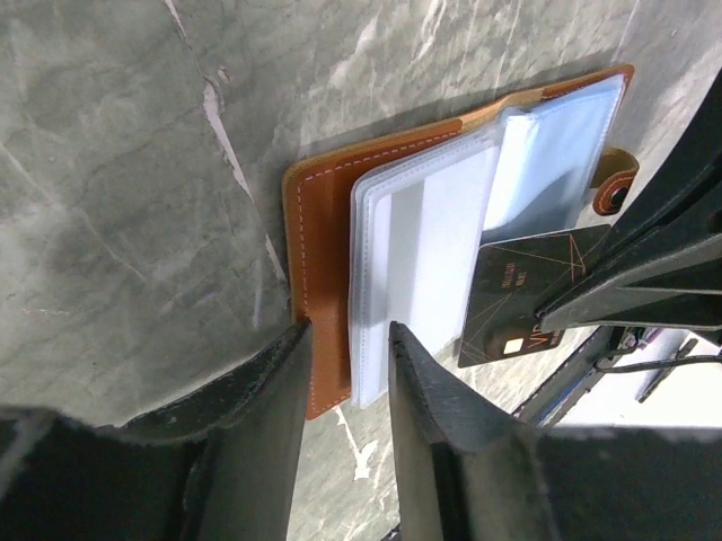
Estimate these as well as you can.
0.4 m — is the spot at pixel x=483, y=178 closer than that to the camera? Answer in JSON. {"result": true}
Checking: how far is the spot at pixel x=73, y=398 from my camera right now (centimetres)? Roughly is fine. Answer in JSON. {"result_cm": 11}
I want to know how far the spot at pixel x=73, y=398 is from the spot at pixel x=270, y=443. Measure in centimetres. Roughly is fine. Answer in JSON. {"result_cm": 6}
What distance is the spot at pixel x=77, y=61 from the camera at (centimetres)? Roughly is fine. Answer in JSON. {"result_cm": 8}
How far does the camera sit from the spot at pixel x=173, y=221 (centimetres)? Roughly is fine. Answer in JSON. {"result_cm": 11}
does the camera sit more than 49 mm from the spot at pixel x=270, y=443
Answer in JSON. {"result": true}
